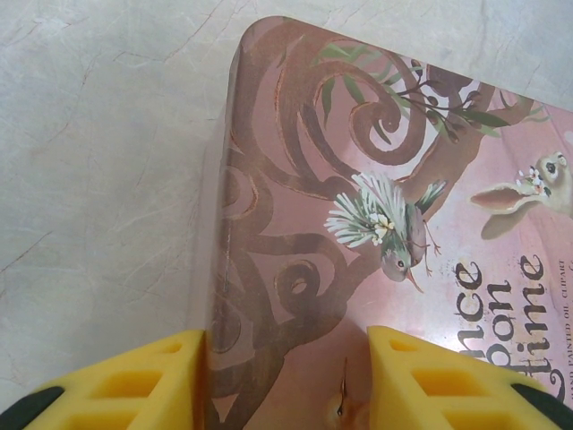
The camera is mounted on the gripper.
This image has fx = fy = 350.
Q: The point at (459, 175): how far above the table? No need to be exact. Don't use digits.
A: Nine centimetres
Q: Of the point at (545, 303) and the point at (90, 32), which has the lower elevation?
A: The point at (90, 32)
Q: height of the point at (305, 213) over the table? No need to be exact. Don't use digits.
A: Nine centimetres
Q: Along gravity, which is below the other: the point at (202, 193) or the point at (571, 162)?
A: The point at (202, 193)
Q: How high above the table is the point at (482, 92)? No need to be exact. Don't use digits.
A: Nine centimetres
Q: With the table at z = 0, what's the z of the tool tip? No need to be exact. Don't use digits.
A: Seven centimetres
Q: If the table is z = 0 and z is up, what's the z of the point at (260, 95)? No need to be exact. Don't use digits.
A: Eight centimetres
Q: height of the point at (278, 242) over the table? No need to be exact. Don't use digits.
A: Nine centimetres
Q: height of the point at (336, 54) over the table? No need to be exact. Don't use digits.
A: Nine centimetres
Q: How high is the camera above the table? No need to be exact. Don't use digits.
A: Seventeen centimetres
